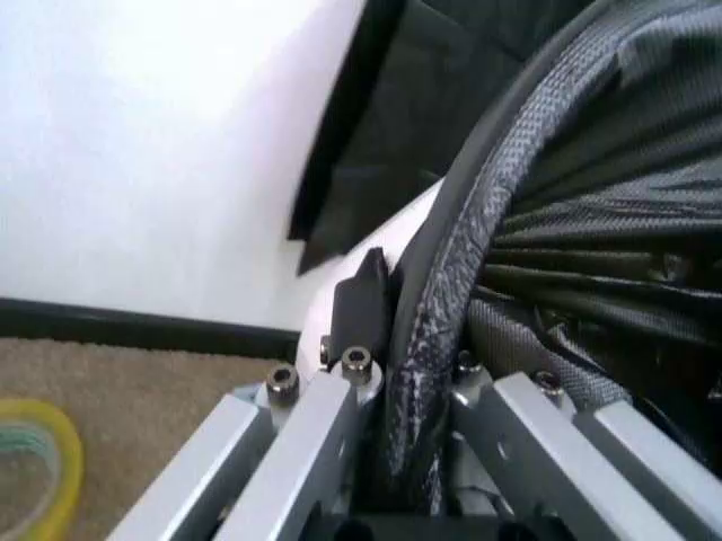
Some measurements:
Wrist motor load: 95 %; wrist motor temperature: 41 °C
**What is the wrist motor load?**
95 %

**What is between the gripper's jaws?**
The edge of the black fabric

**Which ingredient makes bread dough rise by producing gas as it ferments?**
Yeast

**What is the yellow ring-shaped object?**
A roll of tape

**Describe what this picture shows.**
A metal gripper is closed around the edge of some black mesh fabric, near a white surface and a beige carpet.

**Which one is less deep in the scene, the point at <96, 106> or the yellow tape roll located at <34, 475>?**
point at <96, 106>

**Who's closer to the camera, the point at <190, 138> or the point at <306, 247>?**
point at <190, 138>

